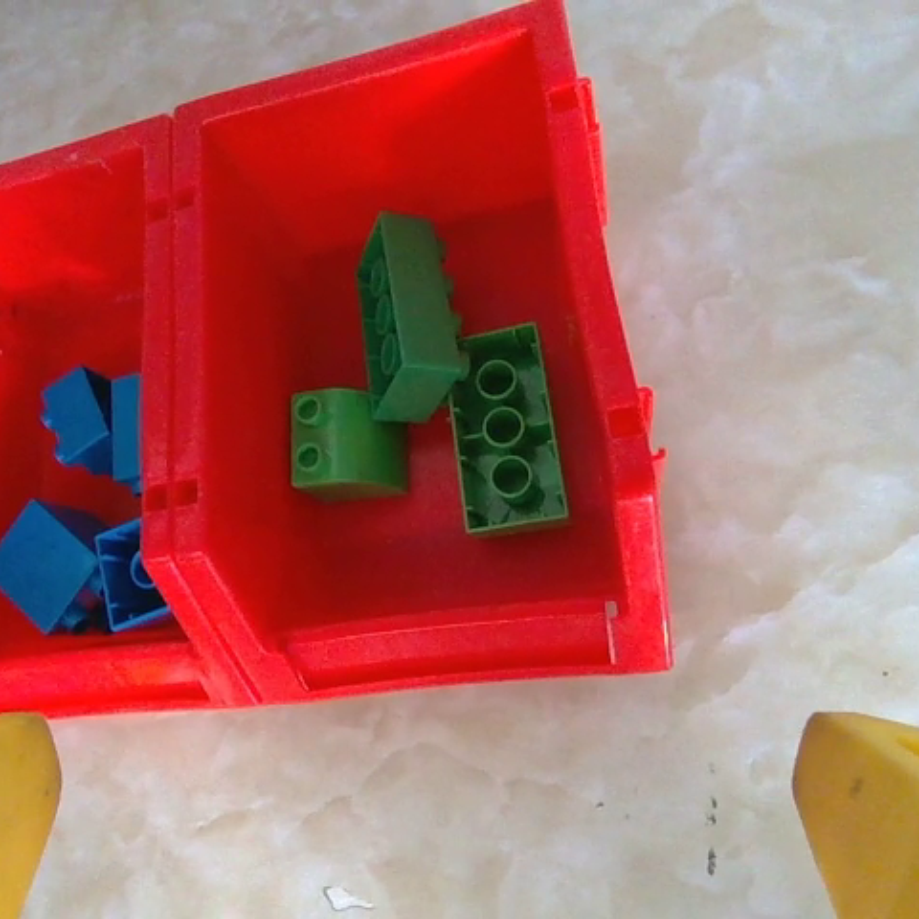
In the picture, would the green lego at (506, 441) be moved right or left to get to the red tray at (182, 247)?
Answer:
left
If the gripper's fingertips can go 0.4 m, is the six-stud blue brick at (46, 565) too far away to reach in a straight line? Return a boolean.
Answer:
False
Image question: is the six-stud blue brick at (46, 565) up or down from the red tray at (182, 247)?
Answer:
down
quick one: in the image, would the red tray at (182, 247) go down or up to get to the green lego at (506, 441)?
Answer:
down
